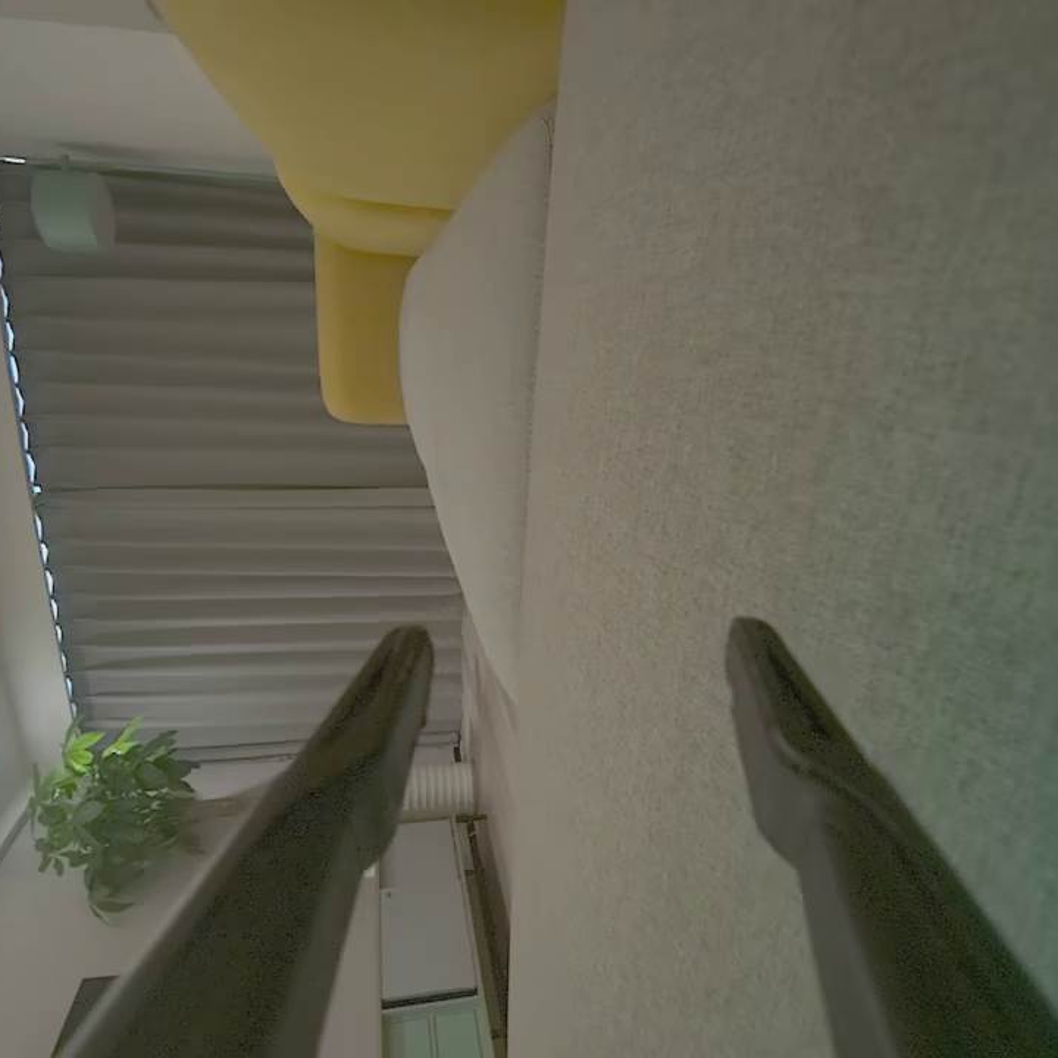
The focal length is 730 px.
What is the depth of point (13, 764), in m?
3.704
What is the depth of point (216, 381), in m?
3.429
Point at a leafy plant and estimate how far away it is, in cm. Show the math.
Pixel: (106, 813)
Edges: (40, 868), (174, 751)
Span in pixels = √((174 − 40)² + (868 − 751)²) = 178 px
Physical span ≈ 74.0 cm
Depth = focal length × physical span ÷ span in pixels = 730 × 74.0 ÷ 178 = 303.5 cm
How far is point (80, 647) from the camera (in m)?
3.715
